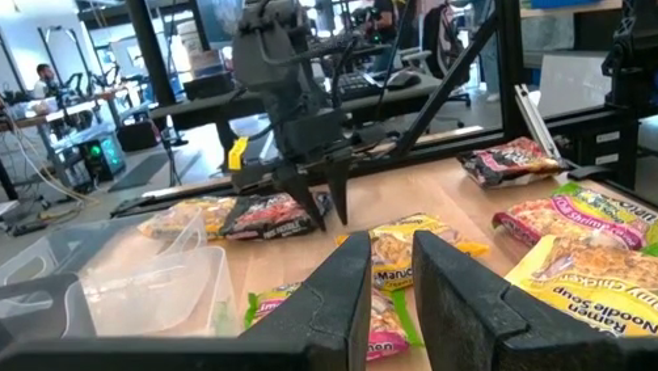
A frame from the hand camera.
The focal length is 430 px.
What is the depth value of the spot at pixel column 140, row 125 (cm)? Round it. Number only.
529
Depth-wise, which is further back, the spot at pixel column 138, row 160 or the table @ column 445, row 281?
spot at pixel column 138, row 160
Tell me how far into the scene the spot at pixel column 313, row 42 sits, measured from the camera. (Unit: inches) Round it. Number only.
19
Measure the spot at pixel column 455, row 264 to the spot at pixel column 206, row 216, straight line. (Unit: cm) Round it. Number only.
59
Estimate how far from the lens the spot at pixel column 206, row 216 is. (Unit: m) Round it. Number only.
0.63
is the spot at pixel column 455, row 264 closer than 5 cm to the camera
Nope.
